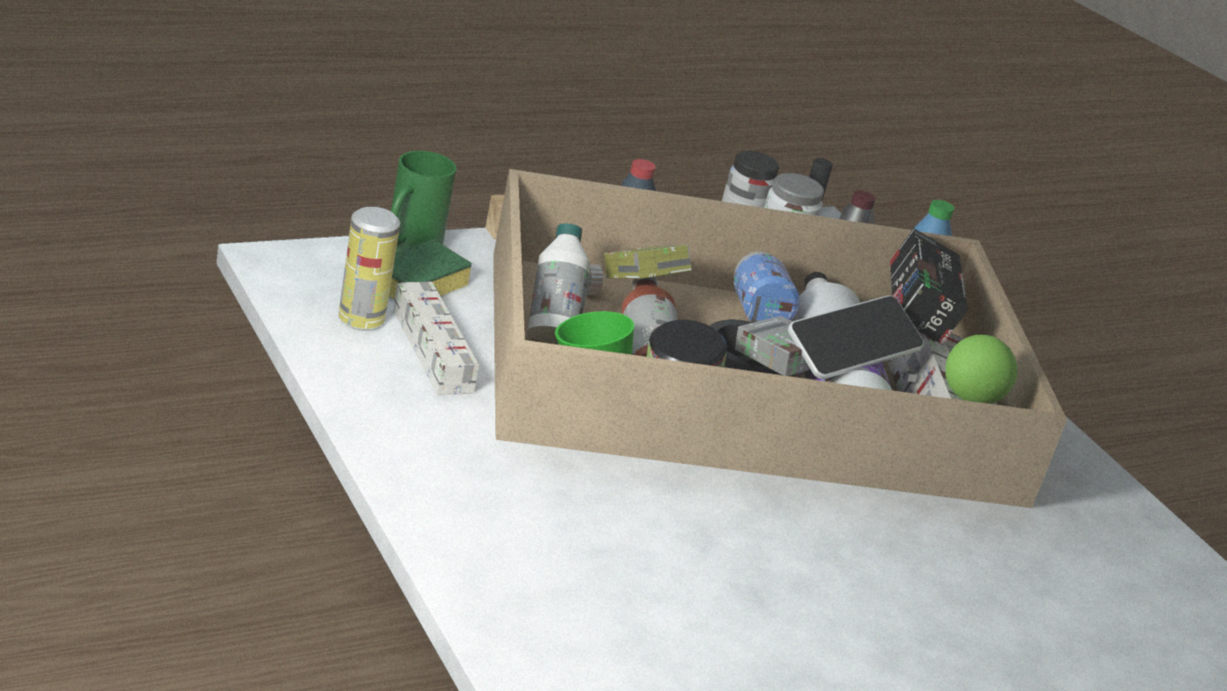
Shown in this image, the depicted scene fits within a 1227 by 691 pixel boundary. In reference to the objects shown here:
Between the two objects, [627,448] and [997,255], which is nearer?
[627,448]

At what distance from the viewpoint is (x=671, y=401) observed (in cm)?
185.7

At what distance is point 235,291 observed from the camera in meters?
2.057

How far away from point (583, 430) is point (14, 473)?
4.096 ft

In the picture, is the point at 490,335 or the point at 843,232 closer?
the point at 490,335

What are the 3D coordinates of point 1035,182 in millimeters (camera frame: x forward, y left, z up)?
(4506, -1071, 413)

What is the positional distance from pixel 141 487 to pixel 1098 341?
2091 millimetres

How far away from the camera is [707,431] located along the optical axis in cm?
188.1

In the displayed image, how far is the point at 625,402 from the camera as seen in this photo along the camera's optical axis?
1.855m

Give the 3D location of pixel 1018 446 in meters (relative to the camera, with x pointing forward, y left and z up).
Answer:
(1.917, -0.438, -0.109)

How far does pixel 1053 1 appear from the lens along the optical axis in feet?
19.105

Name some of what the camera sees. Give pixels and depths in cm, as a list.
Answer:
- mug [422, 197]: 211.1 cm
- can [688, 343]: 191.6 cm

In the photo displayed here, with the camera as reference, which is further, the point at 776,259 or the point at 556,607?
the point at 776,259

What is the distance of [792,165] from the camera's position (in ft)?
14.103

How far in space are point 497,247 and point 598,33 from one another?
2.711m

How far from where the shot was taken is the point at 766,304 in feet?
6.762

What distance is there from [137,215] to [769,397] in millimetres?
1973

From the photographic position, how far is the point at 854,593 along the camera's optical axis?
1.768 m
